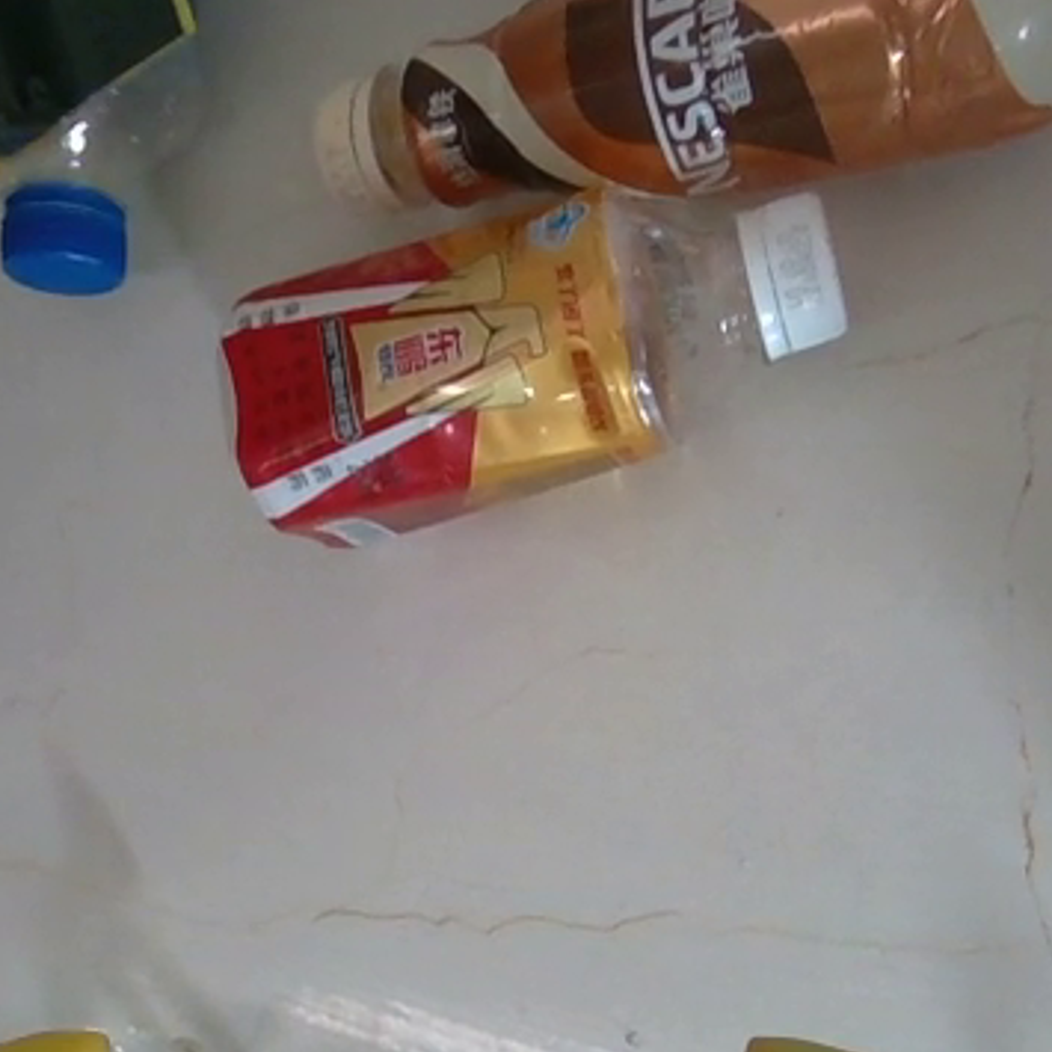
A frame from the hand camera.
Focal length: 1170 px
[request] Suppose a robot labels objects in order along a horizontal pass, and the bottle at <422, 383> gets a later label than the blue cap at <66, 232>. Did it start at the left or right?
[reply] Left.
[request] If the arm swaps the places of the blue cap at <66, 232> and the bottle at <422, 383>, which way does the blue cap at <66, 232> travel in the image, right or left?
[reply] Right.
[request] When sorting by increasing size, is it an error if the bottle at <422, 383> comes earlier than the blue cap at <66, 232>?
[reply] Yes.
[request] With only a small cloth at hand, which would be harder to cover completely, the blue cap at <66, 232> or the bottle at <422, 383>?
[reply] The bottle.
